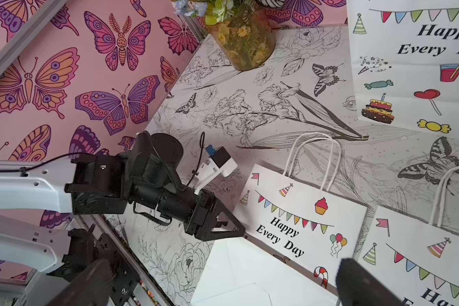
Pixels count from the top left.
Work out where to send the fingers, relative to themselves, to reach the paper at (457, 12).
right: 24cm / up: 9cm / forward: 21cm
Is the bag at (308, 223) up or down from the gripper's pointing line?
down
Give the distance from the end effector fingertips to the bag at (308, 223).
~35cm
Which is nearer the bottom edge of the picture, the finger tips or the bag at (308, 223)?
the finger tips
